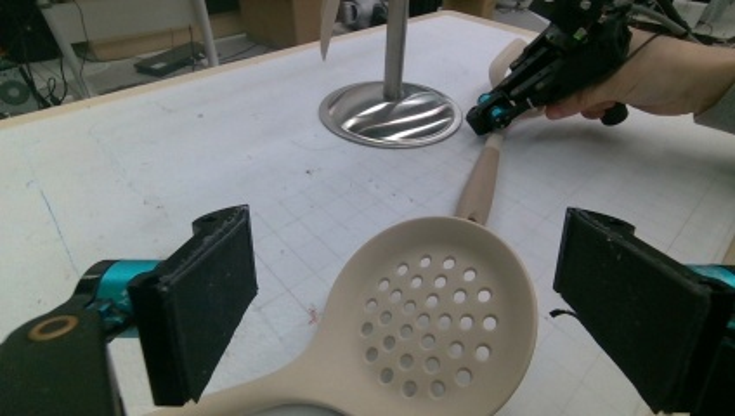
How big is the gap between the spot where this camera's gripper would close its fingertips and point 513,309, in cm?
8.0

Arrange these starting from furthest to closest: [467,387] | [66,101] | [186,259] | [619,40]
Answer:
1. [66,101]
2. [619,40]
3. [467,387]
4. [186,259]

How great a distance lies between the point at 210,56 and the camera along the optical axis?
6.360 feet

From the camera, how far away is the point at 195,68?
2.068m

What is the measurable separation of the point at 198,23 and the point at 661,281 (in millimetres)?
2167

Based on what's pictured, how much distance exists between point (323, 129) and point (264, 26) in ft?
7.574

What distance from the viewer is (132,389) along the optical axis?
179mm

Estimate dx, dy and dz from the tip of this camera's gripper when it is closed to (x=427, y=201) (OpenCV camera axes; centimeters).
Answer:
(3.6, -1.2, 17.6)

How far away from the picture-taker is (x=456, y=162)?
1.086 ft

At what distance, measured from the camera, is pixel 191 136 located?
1.163 ft

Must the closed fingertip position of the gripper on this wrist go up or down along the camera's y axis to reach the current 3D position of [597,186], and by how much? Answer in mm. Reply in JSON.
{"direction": "up", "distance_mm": 25}

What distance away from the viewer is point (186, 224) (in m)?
0.265

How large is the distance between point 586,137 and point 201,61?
7.346ft

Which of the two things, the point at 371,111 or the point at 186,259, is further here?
the point at 371,111

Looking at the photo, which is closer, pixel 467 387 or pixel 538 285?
pixel 467 387

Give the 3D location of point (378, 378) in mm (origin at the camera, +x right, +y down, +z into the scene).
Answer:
(5, 80, 176)

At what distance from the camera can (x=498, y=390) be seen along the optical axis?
0.144m

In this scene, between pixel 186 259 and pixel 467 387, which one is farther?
pixel 467 387

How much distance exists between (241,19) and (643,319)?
2841 millimetres

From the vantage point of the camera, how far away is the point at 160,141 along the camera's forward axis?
13.64 inches

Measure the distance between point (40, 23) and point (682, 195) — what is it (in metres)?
2.774

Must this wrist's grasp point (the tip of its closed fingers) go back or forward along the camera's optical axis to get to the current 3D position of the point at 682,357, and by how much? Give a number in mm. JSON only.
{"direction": "back", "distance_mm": 52}

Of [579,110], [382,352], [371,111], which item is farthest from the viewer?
[371,111]

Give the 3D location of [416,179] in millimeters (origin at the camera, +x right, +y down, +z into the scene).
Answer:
(40, -23, 311)

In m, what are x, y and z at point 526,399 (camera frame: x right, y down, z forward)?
(0.076, 0.092, 0.180)

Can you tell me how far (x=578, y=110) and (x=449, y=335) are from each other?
0.257 m

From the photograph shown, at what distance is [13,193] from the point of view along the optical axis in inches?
11.30
